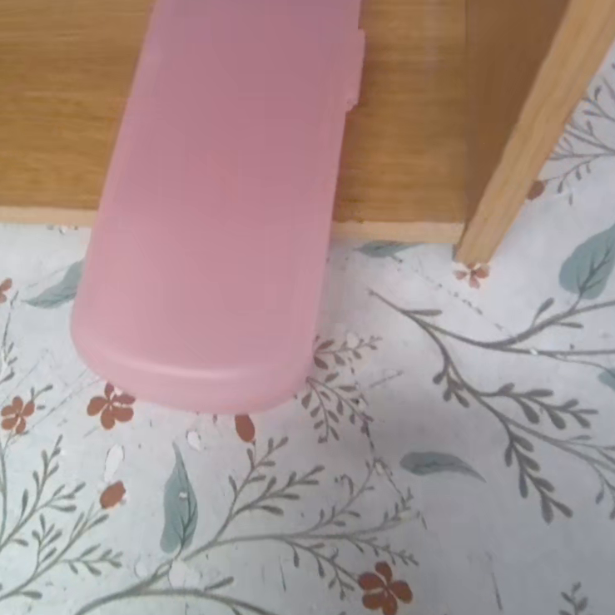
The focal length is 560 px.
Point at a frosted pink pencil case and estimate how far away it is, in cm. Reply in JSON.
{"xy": [196, 309], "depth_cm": 16.5}
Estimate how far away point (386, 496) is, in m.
0.179
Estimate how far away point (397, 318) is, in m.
0.199
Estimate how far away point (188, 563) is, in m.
0.181
